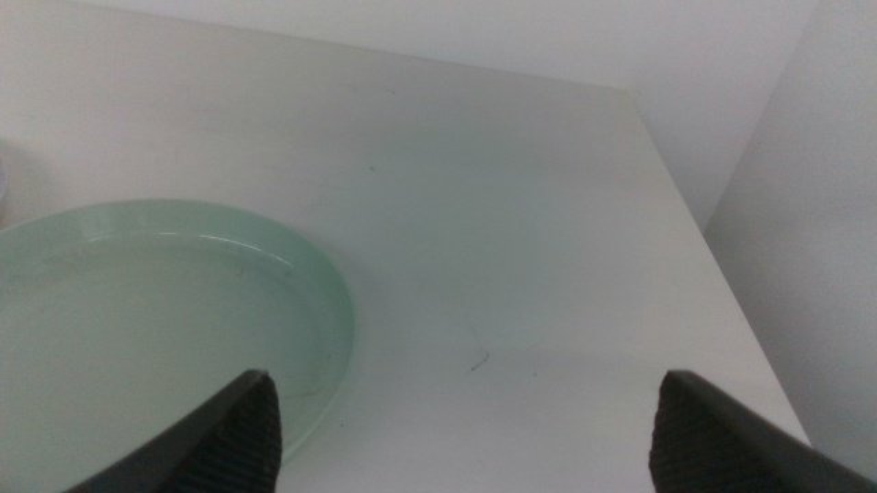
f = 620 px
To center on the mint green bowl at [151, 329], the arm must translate left.
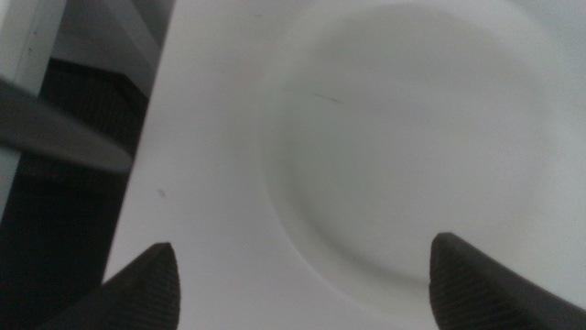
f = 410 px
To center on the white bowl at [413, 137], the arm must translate right.
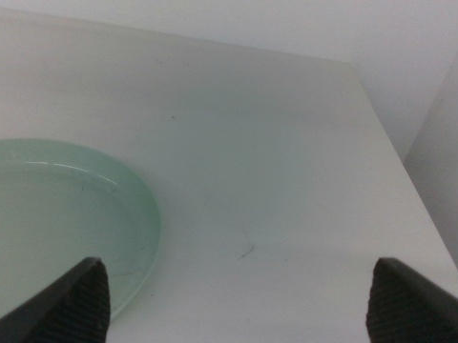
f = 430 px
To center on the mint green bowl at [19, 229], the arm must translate left.
